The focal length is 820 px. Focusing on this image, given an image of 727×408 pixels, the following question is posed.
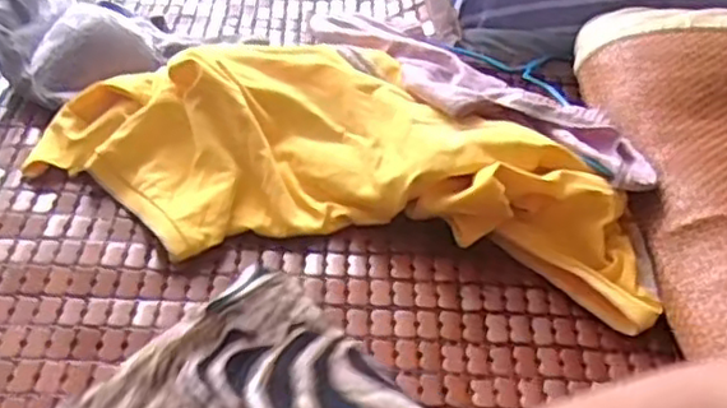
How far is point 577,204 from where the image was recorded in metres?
0.679

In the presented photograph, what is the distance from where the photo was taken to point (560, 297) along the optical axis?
0.655 metres

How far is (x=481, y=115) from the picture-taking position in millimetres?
720

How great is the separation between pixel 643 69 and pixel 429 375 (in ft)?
1.234

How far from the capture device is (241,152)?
0.696 m

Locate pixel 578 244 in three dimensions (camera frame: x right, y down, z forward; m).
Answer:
(0.176, 0.033, 0.679)

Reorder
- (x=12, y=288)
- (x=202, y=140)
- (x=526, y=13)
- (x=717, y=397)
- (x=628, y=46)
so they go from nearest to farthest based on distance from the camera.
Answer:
(x=717, y=397), (x=12, y=288), (x=202, y=140), (x=628, y=46), (x=526, y=13)

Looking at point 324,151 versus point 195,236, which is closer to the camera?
point 195,236

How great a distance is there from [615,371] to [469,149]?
206 mm

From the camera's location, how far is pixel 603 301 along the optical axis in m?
0.638

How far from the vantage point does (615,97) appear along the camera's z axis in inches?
30.29

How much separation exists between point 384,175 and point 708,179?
0.267 meters

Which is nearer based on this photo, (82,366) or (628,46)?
(82,366)

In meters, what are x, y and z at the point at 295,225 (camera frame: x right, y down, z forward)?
(-0.056, 0.017, 0.676)

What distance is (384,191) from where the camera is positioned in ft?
2.228

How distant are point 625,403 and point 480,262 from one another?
378 millimetres

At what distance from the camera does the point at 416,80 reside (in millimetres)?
760

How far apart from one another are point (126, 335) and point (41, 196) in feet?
0.567

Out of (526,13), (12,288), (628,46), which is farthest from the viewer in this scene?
(526,13)

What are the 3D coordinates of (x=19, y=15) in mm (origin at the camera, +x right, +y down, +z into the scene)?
(-335, -183, 788)

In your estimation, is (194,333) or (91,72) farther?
(91,72)

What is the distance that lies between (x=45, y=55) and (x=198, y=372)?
38.7cm

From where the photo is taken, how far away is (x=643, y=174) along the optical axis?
2.271 feet
